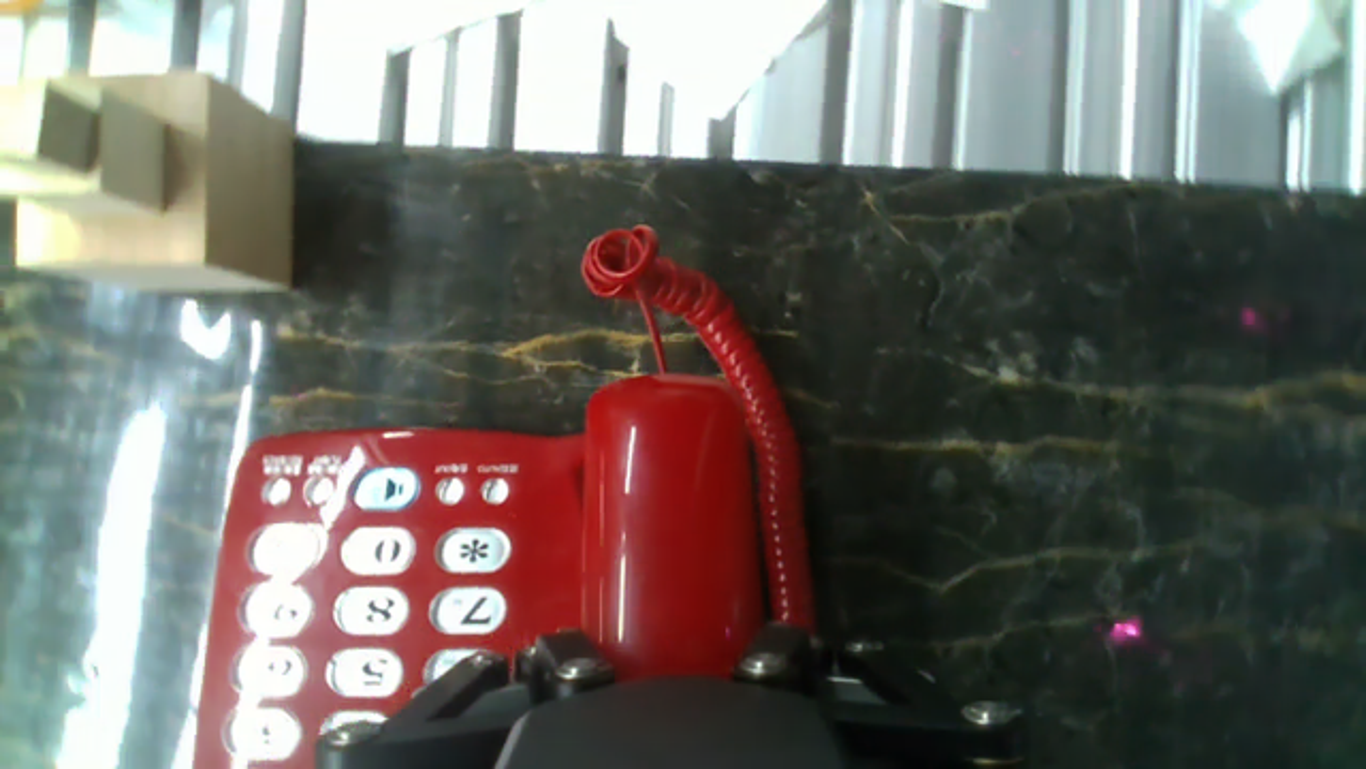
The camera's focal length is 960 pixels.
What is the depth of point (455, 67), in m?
0.344
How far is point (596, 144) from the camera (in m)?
0.341
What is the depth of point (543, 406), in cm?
33.7
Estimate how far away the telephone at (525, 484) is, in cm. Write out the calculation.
Physical size ≈ 18.4 cm
Opposite edges: (223, 550), (790, 427)
Apparent size = √((790 - 223)² + (550 - 427)²) = 580 px
Depth = focal length · physical size / apparent size = 960 · 18.4 / 580 = 30.5 cm
